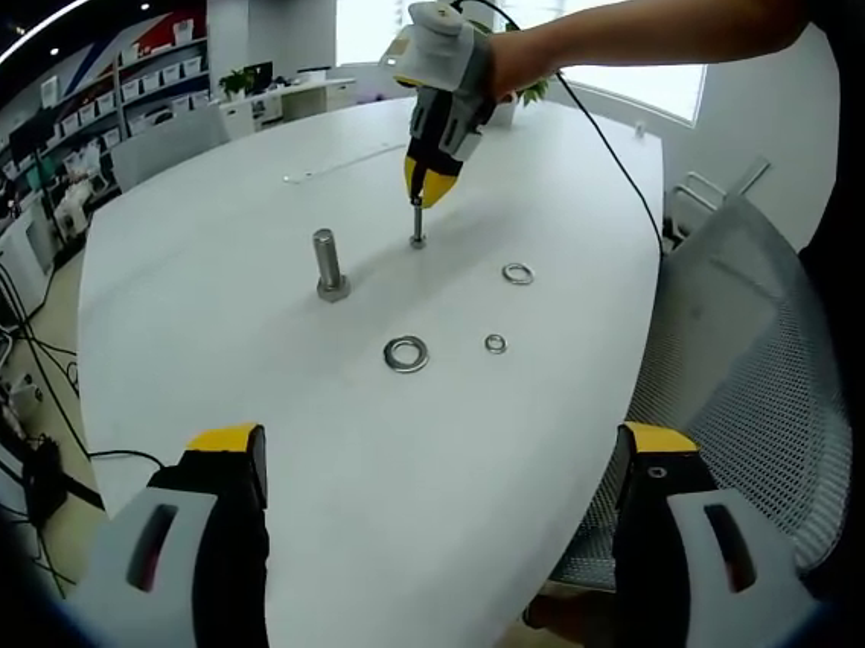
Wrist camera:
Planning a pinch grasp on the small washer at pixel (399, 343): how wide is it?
Around 1.3in

